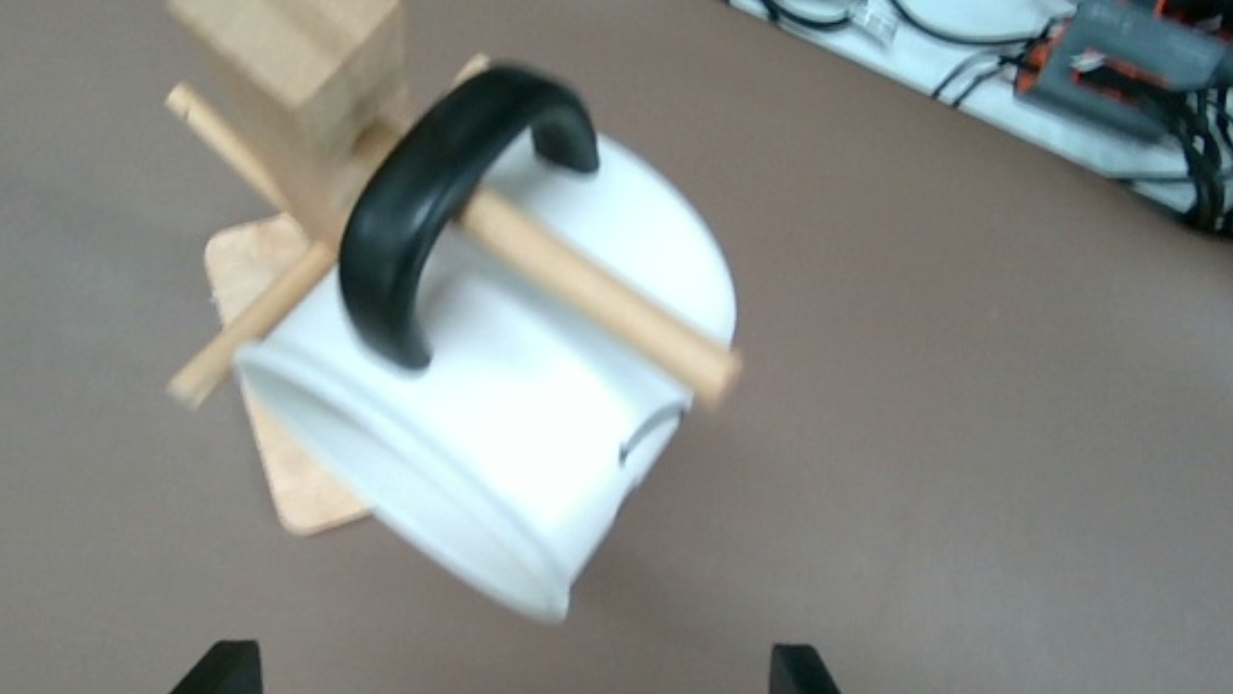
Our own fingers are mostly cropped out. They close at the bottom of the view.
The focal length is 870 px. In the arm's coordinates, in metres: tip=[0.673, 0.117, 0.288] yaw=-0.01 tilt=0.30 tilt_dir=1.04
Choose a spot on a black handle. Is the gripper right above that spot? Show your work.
Black handle: at (426, 179)
Where the gripper would land: (468, 580)
Gap right in the picture ≈ -0.017 m
Gap up in the picture ≈ 0.087 m
Picture right, in the arm's axes = (cos(yaw), sin(yaw)) = (cos(-0.01), sin(-0.01)) = (1.000, -0.010)
Picture up, in the arm's axes = (-sin(yaw), cos(yaw)) = (0.010, 1.000)
Move = gap right × picture right + gap up × picture up = -0.017 × (1.000, -0.010) + 0.087 × (0.010, 1.000) = (-0.016, 0.087) m
Target = tip + move = (0.673, 0.117) + (-0.016, 0.087) = (0.657, 0.204) m
Length of the move = √((-0.016)² + 0.087²) = 0.088 m
Lined up (within 0.02 m)? 0.088 ≥ 0.02, so no
